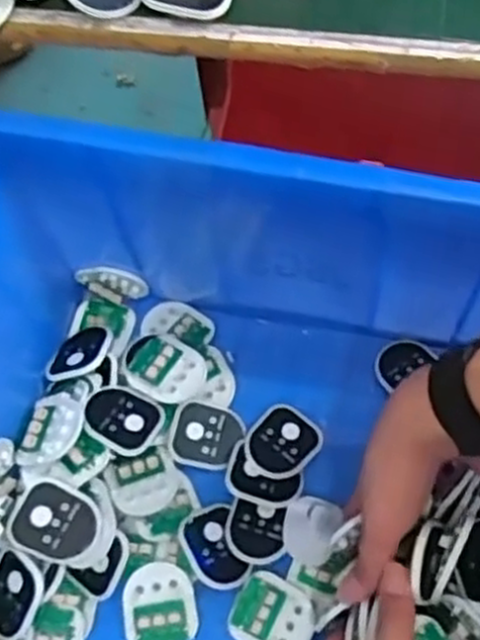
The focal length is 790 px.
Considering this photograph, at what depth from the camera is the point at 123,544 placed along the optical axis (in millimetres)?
575

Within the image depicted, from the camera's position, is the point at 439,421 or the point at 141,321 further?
the point at 141,321

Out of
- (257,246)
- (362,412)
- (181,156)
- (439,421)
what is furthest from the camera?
(362,412)

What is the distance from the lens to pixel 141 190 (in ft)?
1.687

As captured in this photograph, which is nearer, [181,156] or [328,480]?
[181,156]

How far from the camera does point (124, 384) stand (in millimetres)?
637

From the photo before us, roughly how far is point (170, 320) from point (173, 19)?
0.295 m

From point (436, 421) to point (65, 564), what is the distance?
11.55 inches

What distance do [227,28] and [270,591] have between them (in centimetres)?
38.5

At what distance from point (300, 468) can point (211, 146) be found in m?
0.267

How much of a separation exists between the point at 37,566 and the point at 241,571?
0.141 meters

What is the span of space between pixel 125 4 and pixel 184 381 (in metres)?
0.294

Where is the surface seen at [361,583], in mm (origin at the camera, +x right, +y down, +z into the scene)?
(76, 161, 488)

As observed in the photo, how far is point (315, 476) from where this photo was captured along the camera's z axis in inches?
24.03

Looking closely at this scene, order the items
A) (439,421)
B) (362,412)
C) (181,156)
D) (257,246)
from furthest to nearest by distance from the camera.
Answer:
(362,412) → (257,246) → (181,156) → (439,421)

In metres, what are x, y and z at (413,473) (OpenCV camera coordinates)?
(0.096, 0.085, 0.434)

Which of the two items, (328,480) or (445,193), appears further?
(328,480)

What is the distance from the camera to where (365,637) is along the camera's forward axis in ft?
1.576

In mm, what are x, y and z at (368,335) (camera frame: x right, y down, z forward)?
(109, 13, 660)

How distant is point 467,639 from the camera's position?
18.83 inches

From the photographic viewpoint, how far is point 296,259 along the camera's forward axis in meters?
0.564

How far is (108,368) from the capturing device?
0.638m

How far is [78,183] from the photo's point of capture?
1.707ft
